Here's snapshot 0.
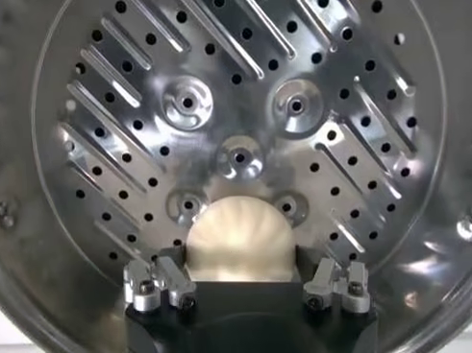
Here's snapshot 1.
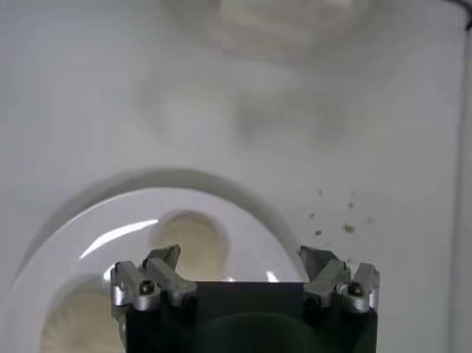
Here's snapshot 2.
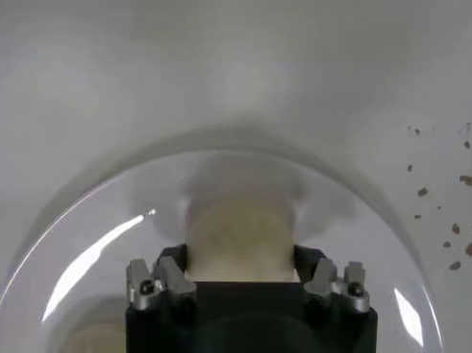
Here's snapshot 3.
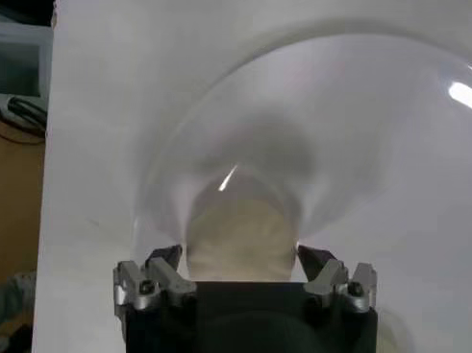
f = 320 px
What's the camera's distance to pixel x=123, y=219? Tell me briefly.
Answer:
Depth: 9.7 in.
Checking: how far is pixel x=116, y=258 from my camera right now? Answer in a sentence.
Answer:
The depth is 9.7 in.
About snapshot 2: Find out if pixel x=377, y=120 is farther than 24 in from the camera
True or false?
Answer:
False
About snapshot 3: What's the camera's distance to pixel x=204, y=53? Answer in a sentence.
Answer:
I'd say 9.6 in.
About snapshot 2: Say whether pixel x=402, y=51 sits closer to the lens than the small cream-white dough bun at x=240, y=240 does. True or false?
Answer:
False
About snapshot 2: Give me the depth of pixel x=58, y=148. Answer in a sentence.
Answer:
Pixel x=58, y=148 sits about 9.3 in away.
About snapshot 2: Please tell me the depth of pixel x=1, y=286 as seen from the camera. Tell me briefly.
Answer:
Looks like 8.8 in.
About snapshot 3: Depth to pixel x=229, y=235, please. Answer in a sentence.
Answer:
It's 9.1 in away.
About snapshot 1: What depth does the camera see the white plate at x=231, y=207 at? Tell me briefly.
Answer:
13.1 in from the camera.
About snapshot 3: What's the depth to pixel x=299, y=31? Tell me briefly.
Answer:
Looks like 9.5 in.
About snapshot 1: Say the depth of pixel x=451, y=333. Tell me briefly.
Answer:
15.0 in or so.
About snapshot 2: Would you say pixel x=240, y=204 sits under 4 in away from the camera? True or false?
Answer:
False
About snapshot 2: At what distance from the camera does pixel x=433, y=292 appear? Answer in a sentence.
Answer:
The depth is 9.9 in.
